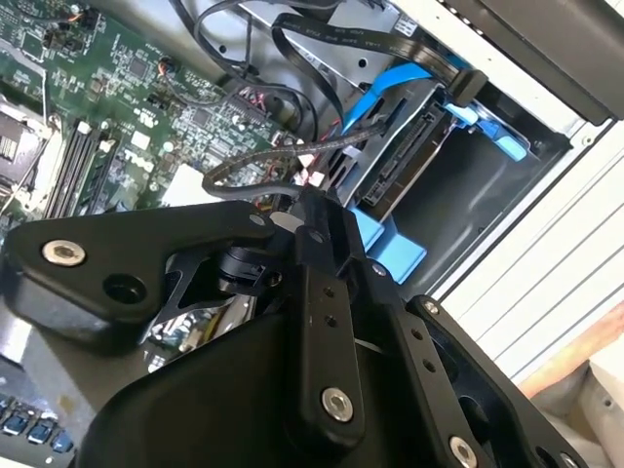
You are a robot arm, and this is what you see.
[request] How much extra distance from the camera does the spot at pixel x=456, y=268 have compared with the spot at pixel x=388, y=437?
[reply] roughly 5.5 inches
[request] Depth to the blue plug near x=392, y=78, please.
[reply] roughly 7.3 inches
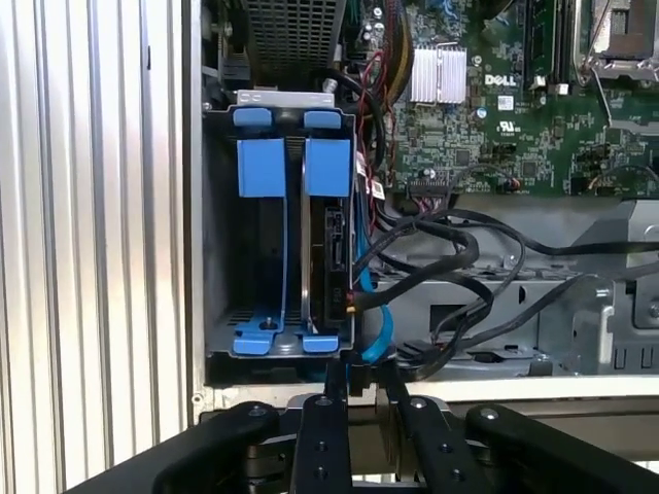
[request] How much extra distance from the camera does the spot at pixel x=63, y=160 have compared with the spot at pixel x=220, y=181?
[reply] roughly 4.0 inches
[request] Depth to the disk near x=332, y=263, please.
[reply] roughly 7.7 inches
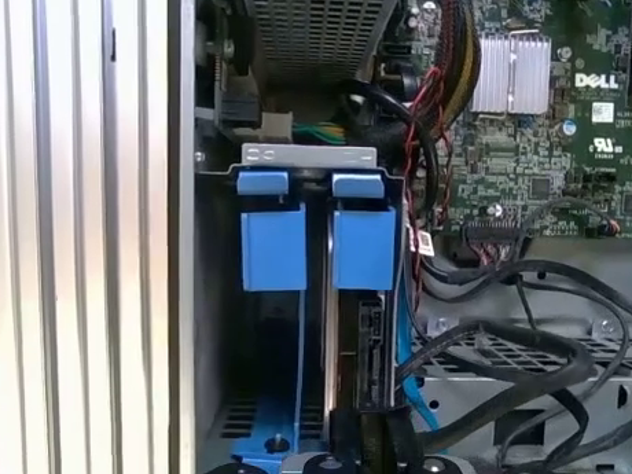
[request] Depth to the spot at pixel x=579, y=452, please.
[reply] roughly 9.3 inches
